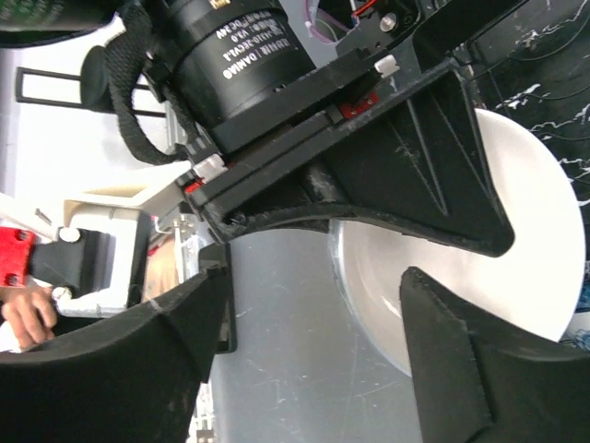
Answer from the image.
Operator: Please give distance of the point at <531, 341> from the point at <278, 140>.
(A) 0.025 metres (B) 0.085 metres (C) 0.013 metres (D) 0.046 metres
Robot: B
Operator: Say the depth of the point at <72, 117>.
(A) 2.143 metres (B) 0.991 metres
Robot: A
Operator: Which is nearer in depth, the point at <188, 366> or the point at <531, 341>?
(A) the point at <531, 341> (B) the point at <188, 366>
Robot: A
